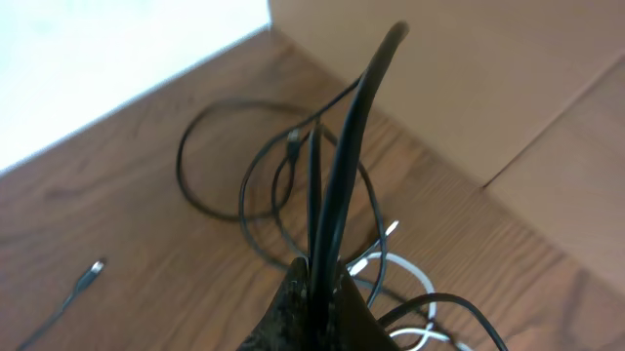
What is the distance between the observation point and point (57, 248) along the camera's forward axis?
35.0 centimetres

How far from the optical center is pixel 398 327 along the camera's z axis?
1.004ft

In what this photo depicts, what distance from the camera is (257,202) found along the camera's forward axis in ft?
1.23

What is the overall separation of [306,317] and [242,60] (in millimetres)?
493

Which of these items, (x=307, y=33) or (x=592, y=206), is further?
(x=307, y=33)

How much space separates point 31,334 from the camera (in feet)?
1.00

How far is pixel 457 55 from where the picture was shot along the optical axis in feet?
1.00

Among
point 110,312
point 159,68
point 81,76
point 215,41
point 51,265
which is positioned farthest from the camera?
point 215,41

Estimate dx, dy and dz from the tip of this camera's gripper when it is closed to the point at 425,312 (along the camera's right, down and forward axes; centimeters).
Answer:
(11.5, 10.2, 21.7)

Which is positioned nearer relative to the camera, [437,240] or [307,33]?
[437,240]

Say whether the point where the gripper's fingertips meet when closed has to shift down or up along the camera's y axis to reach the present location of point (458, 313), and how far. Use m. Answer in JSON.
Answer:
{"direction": "down", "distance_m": 0.103}

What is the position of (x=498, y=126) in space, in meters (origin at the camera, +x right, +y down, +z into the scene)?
(0.191, -0.048, 0.317)

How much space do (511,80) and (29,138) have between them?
0.54 metres

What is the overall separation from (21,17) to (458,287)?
516mm

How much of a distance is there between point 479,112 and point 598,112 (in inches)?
3.74

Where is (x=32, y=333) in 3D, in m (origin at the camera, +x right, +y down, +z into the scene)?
(-0.270, 0.156, 0.307)

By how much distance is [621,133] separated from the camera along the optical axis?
24.1 cm

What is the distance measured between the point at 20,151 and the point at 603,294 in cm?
67.9

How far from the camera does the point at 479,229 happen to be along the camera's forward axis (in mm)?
355

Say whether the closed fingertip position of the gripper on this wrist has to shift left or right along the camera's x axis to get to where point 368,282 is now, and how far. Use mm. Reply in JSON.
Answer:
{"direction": "right", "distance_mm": 61}

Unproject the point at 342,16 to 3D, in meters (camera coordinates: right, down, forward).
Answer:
(0.041, -0.196, 0.390)

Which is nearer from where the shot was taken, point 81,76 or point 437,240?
point 437,240

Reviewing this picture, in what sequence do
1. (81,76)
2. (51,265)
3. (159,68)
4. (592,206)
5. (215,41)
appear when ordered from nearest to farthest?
1. (592,206)
2. (51,265)
3. (81,76)
4. (159,68)
5. (215,41)

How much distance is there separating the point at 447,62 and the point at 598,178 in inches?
6.59

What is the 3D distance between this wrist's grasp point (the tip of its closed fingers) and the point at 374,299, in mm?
251

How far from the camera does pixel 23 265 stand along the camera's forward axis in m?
0.34

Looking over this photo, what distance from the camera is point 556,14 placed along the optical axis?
8.93 inches
